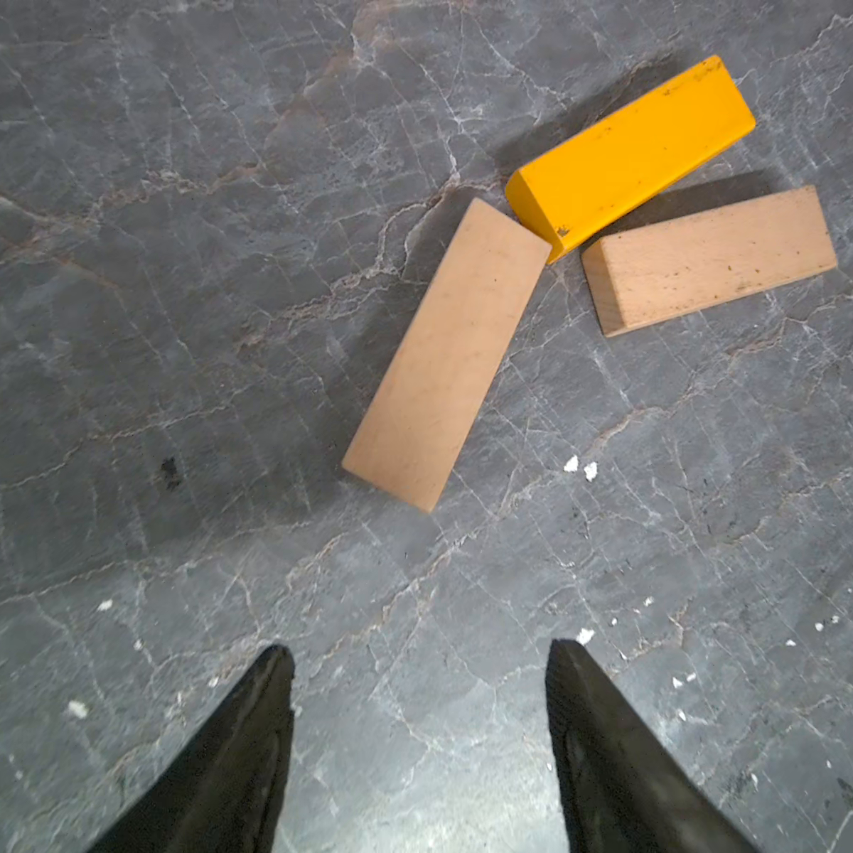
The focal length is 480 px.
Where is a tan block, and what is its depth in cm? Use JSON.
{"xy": [446, 355], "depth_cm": 14.3}
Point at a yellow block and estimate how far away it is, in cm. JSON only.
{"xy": [630, 148], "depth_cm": 15.9}
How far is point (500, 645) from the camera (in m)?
0.15
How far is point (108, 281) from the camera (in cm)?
14.2
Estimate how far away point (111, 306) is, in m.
0.14
